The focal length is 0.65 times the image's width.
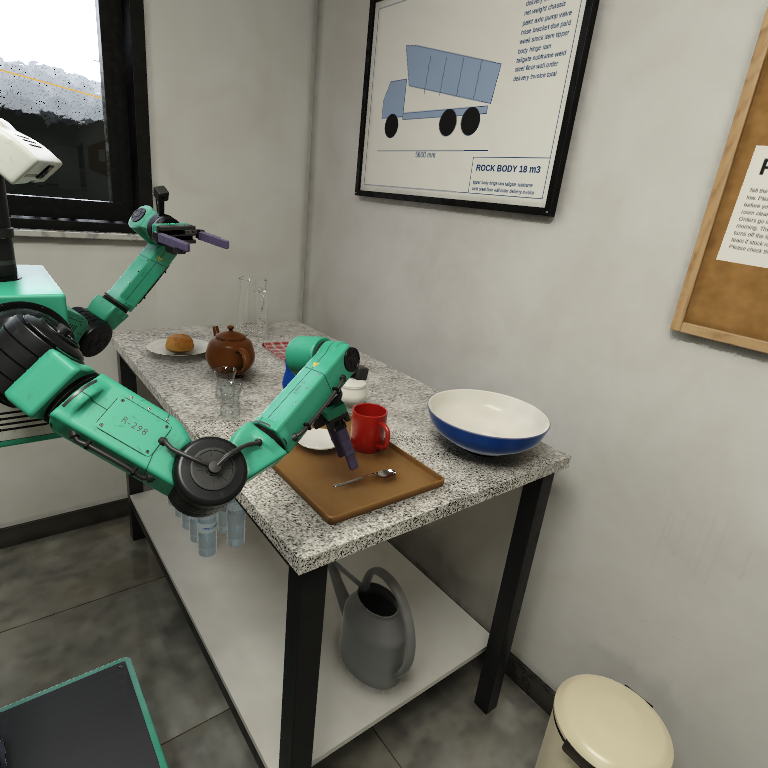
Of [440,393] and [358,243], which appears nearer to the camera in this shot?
[440,393]

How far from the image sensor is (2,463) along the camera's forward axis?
1857mm

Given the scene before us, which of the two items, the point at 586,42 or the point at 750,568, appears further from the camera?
the point at 586,42

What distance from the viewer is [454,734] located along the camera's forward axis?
1.444 meters

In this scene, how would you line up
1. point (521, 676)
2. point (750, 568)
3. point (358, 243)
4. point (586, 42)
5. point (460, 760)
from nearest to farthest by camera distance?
point (750, 568) → point (586, 42) → point (460, 760) → point (521, 676) → point (358, 243)

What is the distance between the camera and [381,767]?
52.74 inches

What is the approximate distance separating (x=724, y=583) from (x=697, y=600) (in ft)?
0.267

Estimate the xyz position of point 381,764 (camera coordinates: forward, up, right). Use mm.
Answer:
(1347, -1007, -7)

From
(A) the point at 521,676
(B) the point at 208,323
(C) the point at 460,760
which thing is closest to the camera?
(C) the point at 460,760

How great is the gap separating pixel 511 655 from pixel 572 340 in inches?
40.40

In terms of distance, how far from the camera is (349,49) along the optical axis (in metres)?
1.880

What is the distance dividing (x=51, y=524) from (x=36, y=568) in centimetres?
20.2

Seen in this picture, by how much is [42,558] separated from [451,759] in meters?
1.606

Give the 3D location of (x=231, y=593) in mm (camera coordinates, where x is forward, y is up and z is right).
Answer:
(1561, -643, -468)

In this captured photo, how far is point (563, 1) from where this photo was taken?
120.7 cm

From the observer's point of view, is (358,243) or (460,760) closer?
(460,760)

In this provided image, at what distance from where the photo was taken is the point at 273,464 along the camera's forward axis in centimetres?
70.9

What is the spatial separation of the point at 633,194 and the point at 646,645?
3.575ft

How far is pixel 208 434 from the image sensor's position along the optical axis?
1153mm

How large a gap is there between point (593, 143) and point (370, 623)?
4.231 feet

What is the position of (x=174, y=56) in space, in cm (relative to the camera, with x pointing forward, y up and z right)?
(176.5, 113.6, -72.7)

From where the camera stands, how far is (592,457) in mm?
1316

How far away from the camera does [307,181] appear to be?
221.3 cm
